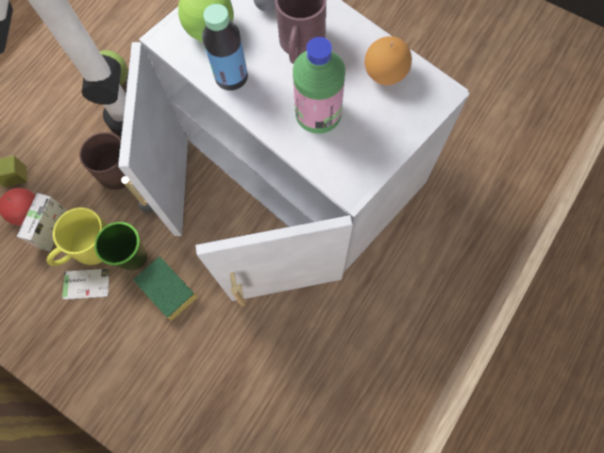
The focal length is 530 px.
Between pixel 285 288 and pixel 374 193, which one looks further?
pixel 285 288

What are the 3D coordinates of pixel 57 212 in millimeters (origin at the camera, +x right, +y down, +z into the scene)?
(-474, -27, 1026)

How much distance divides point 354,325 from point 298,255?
25.3cm

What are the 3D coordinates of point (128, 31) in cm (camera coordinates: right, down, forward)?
(-39.4, -44.3, 120.4)

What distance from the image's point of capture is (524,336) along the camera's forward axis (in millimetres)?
1715

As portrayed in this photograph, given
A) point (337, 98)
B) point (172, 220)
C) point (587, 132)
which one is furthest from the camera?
point (587, 132)

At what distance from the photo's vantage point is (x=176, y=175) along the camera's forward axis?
3.288ft

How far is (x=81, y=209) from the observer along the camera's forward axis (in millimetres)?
982

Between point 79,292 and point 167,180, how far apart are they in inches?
11.18

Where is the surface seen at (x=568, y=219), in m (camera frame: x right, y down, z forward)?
(0.927, -0.025, 1.841)

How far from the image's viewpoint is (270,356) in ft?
3.154

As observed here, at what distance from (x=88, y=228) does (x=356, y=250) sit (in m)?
0.530

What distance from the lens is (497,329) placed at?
0.853 m

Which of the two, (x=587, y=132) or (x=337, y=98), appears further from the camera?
(x=587, y=132)

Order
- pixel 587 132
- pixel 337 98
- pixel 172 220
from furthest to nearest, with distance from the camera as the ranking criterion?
pixel 587 132 → pixel 172 220 → pixel 337 98

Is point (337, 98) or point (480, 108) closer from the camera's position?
point (337, 98)

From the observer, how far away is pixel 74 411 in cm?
93.8

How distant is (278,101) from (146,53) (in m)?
0.242

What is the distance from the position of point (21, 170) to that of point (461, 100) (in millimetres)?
856

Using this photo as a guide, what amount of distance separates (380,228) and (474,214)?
0.195 m

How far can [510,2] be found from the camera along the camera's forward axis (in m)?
1.205

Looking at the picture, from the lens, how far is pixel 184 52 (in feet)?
2.626

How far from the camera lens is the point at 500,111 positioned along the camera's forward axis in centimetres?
111.4
